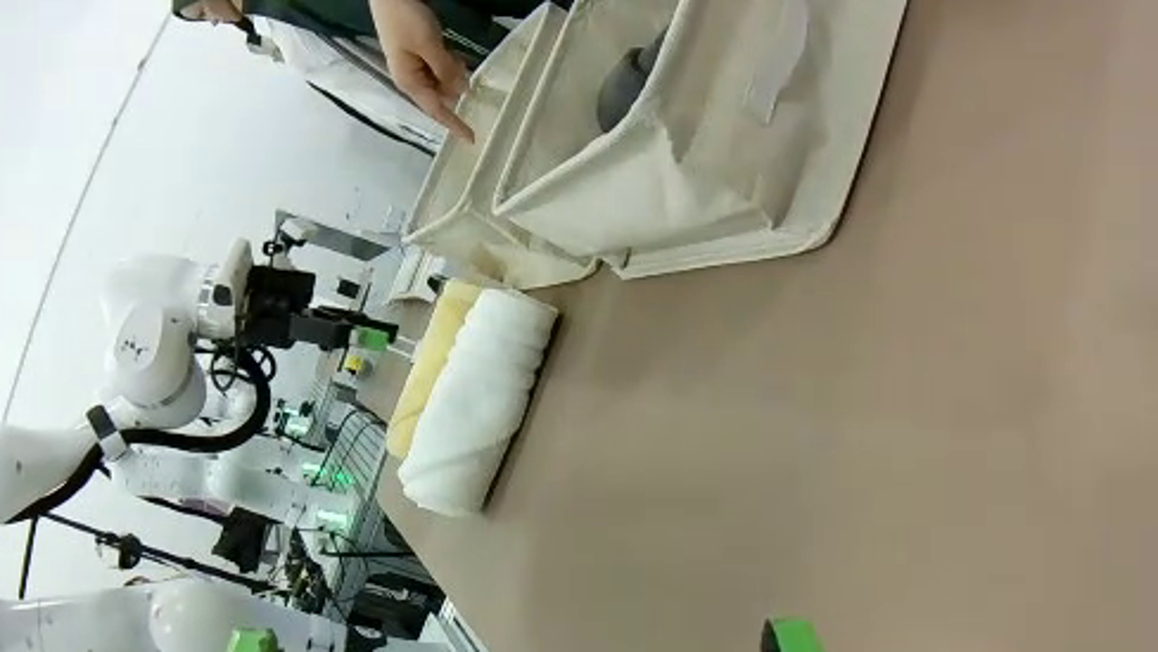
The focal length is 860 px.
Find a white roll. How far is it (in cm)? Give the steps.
Location: (475, 406)
Edge pixels: (429, 508), (527, 297)
Size in pixels = sqrt((527 - 429)**2 + (508 - 297)**2) = 233 px
Physical size ~ 20.7 cm
Distance = focal length * physical size / size in pixels = 860 * 20.7 / 233 = 76.4 cm
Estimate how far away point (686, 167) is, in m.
0.407
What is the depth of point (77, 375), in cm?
409.0
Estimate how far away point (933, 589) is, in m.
0.298
